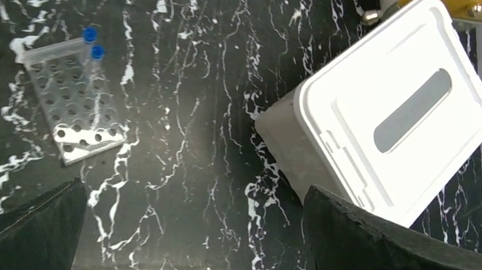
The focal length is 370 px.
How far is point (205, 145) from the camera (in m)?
0.510
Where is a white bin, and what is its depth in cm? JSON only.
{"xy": [379, 126], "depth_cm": 42.4}
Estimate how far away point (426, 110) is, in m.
0.457
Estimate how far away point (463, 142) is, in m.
0.479
